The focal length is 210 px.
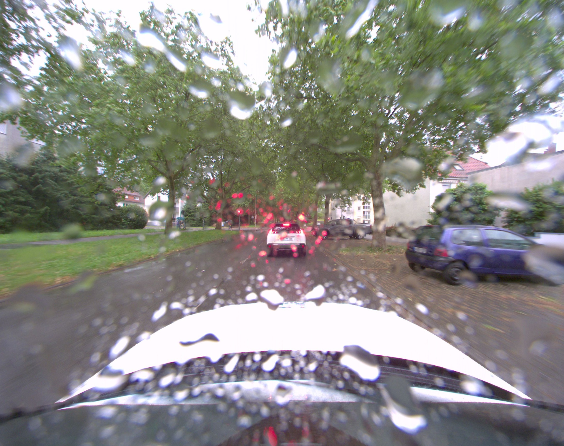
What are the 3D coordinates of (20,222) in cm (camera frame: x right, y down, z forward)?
(-2511, 3, 1994)

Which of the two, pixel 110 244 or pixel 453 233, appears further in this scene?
pixel 110 244

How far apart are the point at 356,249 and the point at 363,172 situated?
671cm

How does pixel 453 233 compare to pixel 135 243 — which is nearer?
pixel 453 233

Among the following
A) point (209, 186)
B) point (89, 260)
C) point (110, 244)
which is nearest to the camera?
point (89, 260)

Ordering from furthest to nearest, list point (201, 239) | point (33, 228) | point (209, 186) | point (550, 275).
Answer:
point (209, 186) → point (33, 228) → point (201, 239) → point (550, 275)

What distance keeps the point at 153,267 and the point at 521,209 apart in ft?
67.5

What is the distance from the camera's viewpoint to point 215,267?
718cm

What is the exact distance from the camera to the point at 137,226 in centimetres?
3246

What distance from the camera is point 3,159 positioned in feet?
63.5

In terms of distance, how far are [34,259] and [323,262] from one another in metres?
9.82

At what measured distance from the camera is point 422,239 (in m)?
5.81

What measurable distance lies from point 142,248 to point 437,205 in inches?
815

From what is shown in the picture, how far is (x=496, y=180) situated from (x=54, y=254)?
2888 cm

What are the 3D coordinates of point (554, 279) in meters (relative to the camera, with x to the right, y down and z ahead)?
(6.54, 1.39, 5.14)

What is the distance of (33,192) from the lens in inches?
834

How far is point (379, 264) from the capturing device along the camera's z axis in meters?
7.26

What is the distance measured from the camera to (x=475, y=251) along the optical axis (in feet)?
16.6

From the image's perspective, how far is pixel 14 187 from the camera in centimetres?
2006

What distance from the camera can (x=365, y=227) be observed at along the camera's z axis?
1849 centimetres

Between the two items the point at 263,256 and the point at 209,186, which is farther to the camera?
the point at 209,186

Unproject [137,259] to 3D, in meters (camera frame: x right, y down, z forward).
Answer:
(-5.65, 1.44, 8.05)

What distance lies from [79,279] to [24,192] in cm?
2545
